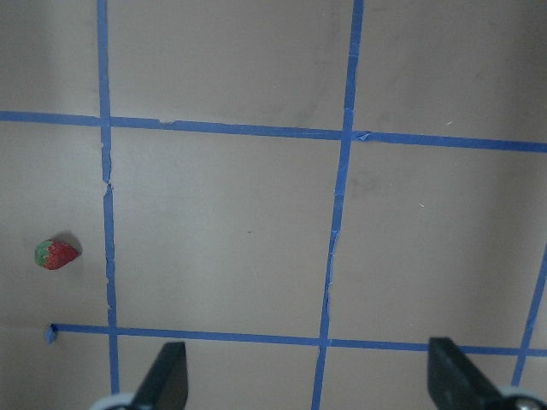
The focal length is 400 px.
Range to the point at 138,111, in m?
0.39 meters.
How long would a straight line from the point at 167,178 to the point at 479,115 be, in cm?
32 centimeters.
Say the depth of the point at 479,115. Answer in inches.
16 inches.
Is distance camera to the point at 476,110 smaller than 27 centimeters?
No.
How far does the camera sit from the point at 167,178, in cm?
41 centimeters.
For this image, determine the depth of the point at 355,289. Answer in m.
0.44 meters.
